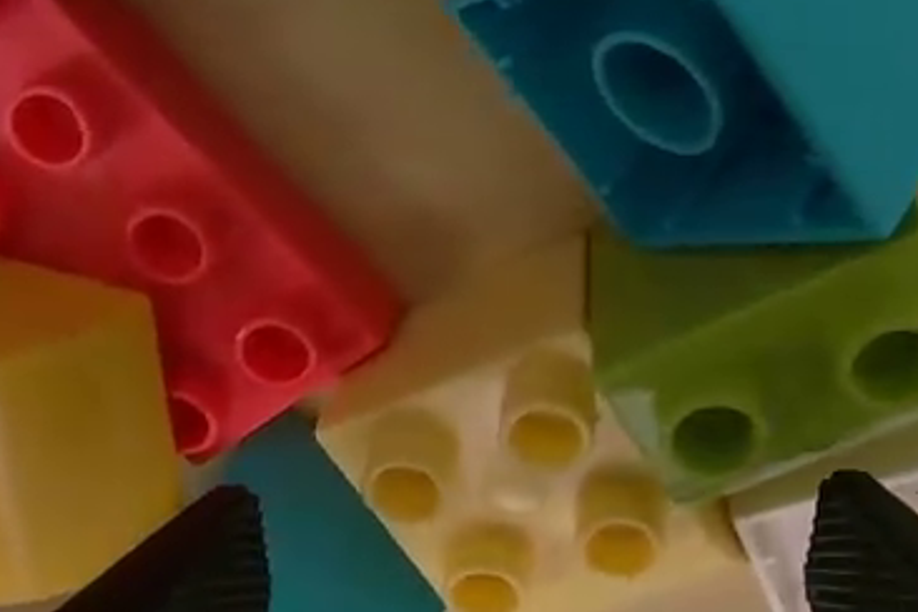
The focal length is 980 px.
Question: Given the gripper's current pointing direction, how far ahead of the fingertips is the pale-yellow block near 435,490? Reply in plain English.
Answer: 0.008 m more.

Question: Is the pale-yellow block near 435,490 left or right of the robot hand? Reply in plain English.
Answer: Hmm, left.

